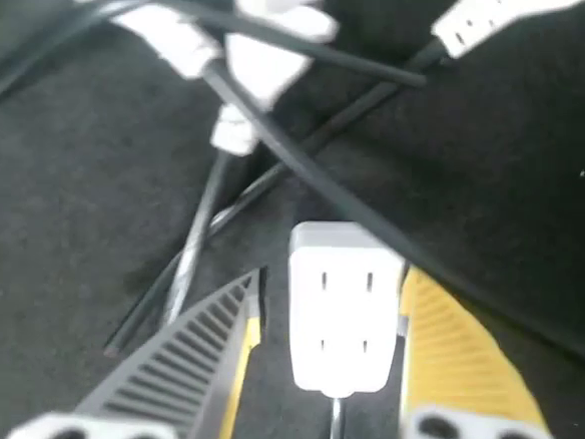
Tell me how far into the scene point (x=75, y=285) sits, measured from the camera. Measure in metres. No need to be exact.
0.15 metres.
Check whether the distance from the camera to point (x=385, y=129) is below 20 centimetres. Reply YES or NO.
YES.
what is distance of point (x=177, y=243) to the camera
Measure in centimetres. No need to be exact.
14 centimetres.
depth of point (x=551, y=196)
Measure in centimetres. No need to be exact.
13 centimetres.
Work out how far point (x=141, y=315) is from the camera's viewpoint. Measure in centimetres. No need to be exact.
15 centimetres.
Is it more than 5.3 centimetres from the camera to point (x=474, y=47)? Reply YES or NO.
YES.
